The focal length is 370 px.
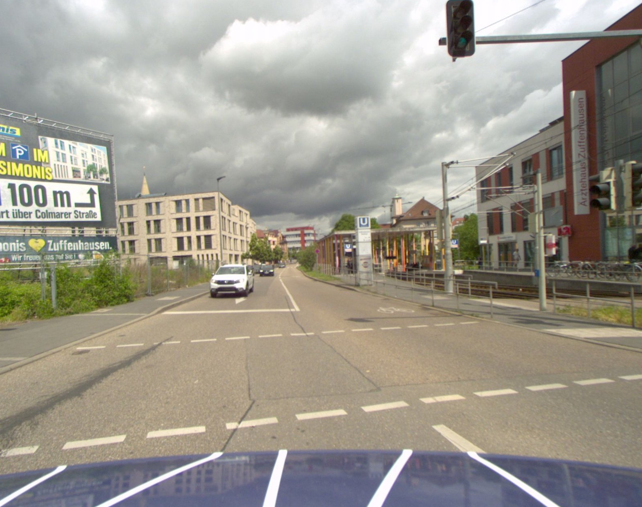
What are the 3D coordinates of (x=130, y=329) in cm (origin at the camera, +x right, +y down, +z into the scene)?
(-508, 201, 913)

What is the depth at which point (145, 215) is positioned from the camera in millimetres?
64735

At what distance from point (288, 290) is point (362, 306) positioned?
8.09m

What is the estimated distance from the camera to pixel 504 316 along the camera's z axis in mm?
10994

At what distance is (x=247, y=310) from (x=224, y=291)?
373 centimetres

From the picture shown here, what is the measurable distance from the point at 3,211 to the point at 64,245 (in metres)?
2.32

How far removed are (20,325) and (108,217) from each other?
711 centimetres

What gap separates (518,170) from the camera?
39086 millimetres

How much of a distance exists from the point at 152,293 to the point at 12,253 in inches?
235

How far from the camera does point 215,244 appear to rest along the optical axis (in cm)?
6338

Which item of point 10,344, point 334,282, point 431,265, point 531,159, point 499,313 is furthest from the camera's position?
point 431,265

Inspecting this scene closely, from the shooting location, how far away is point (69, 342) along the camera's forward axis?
24.8 feet

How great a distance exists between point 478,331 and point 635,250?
75.8 feet

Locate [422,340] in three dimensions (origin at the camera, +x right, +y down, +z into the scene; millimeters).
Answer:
(2029, 1822, 7856)

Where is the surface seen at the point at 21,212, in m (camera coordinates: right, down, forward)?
(-11.37, -1.56, 12.82)

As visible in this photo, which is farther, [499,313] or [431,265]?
[431,265]

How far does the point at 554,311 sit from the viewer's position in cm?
1221

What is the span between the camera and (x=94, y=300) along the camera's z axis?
12.0 meters

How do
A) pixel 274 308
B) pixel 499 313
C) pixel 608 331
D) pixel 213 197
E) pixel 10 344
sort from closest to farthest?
pixel 10 344 < pixel 608 331 < pixel 499 313 < pixel 274 308 < pixel 213 197

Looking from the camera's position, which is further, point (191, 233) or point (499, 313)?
point (191, 233)

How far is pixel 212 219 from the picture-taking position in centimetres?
6360

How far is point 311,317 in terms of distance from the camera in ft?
36.5
